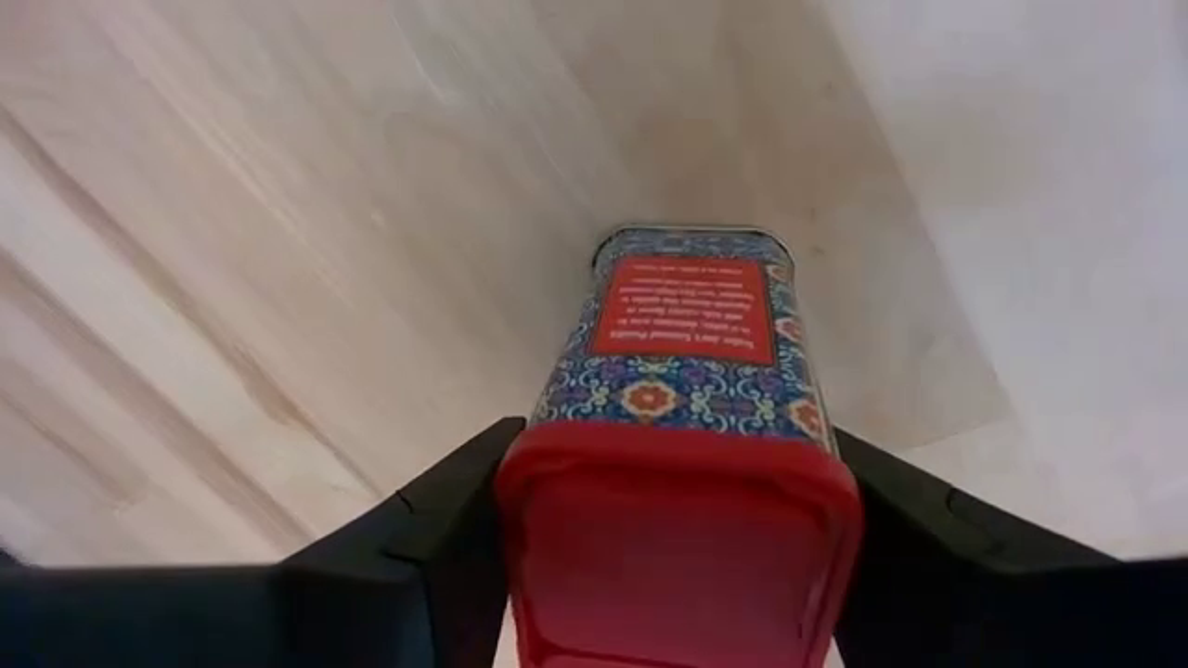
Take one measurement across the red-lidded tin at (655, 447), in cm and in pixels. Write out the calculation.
Real size ~ 4.0 cm
Endpoints: (515, 447), (834, 447)
Size in the image = 834 - 515 = 319 px
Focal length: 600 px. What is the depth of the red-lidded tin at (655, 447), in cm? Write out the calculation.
Depth = focal length * real size / size in the image = 600 * 4.0 / 319 = 7.5 cm
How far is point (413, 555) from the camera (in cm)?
6.0
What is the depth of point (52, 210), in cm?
17.8
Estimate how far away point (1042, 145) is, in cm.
11.5
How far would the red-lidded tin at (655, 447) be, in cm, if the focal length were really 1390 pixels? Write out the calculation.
Depth = focal length * real size / size in the image = 1390 * 4.0 / 319 = 17.4 cm
